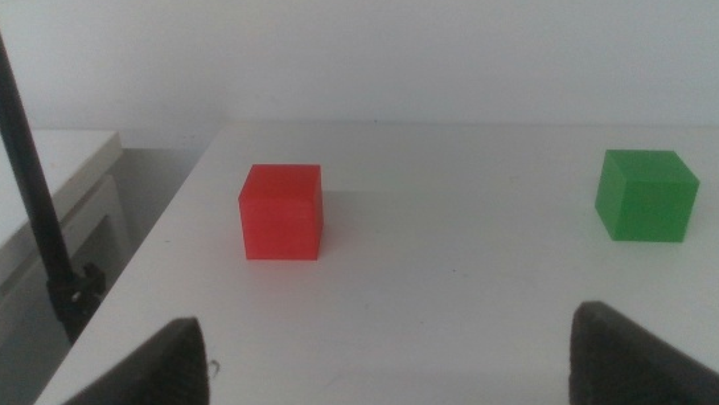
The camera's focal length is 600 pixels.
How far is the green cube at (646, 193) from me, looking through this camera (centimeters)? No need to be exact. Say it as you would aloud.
Forty-one centimetres
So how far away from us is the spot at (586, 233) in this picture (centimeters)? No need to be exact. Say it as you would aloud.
Forty-five centimetres
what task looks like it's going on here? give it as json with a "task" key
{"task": "picking up or moving blocks on a table"}
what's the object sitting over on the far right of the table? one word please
cube
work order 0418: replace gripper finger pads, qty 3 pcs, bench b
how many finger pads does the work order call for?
3 pcs
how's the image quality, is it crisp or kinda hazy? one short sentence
it's a bit hazy and low in contrast, with the gripper fingers up close looking blurry.
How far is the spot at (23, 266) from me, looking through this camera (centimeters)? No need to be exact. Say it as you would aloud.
Forty-seven centimetres
